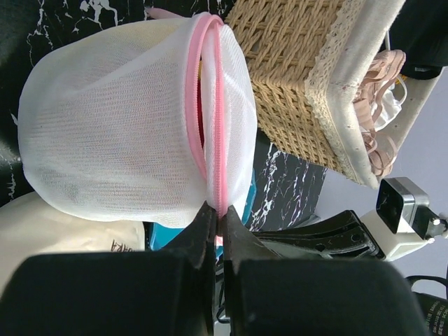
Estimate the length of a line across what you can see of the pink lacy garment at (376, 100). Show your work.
Real size ≈ 12.9 cm
Edges: (371, 169), (381, 51)
Apparent size = sqrt((381 - 371)^2 + (169 - 51)^2) = 118 px
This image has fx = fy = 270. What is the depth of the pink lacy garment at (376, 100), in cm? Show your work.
Depth = focal length * real size / apparent size = 270 * 12.9 / 118 = 29.5 cm
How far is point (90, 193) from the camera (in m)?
0.17
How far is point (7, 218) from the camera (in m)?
0.19
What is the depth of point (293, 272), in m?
0.03
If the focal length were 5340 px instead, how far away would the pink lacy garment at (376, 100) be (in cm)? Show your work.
Depth = focal length * real size / apparent size = 5340 * 12.9 / 118 = 583.8 cm
